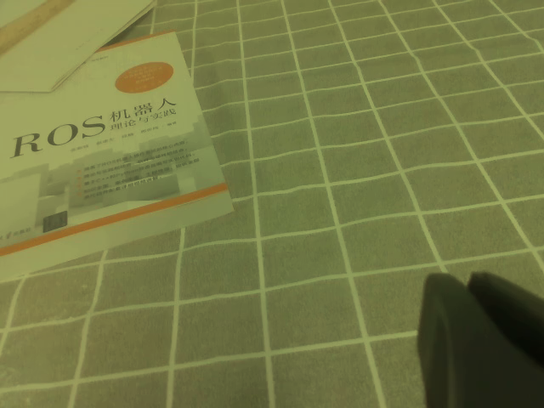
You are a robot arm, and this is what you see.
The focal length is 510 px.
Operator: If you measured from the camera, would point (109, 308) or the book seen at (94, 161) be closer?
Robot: point (109, 308)
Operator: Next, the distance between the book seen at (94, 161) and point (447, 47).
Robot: 279 mm
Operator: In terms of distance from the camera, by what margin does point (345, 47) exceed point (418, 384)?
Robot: 216 mm
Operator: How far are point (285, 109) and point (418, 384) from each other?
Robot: 227 mm
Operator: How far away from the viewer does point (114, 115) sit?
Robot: 380 mm
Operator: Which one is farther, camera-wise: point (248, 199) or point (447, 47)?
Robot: point (447, 47)
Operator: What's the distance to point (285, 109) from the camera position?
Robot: 381 mm
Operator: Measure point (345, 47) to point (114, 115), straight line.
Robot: 196 mm
